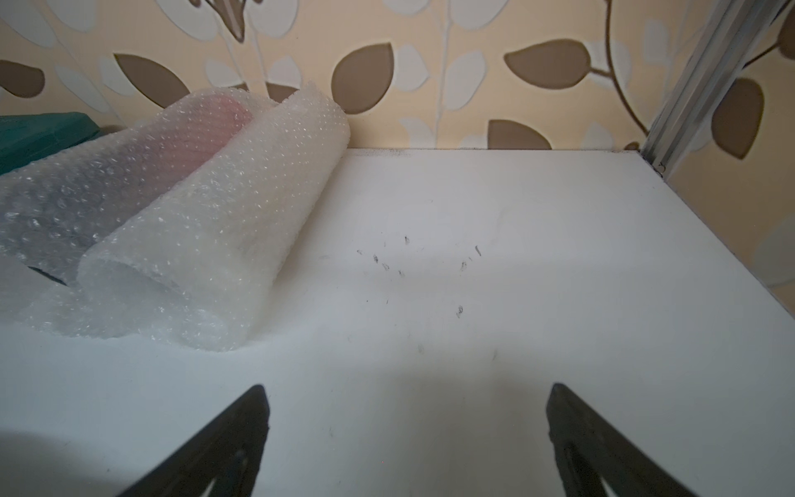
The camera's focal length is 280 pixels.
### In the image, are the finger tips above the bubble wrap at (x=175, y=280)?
No.

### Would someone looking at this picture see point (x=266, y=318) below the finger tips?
No.

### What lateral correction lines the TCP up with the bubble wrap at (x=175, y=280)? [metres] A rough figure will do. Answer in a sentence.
The lateral shift required before the jaws line up with the bubble wrap at (x=175, y=280) is 0.14 m left.

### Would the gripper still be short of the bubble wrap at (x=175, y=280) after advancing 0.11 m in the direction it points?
no

